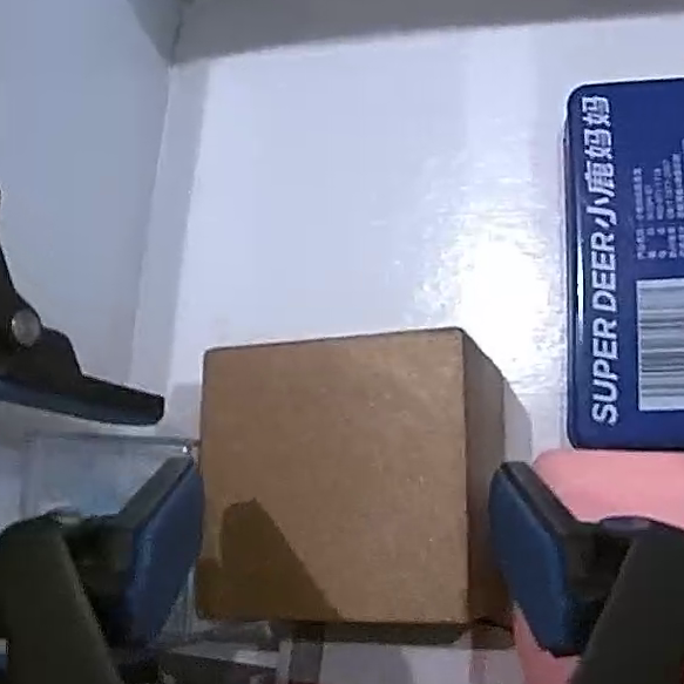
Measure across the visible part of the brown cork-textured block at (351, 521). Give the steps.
True size ≈ 5.9 cm
Edges: (351, 338), (351, 623)
Apparent size = 623 - 338 = 285 px
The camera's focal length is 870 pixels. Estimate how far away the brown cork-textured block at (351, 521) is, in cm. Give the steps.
Distance from the camera = focal length × true size / apparent size = 870 × 5.9 / 285 = 18.0 cm
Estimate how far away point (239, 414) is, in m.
0.186
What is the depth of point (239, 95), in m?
0.264
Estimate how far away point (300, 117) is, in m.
0.254
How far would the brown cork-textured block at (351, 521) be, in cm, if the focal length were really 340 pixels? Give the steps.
Distance from the camera = focal length × true size / apparent size = 340 × 5.9 / 285 = 7.0 cm
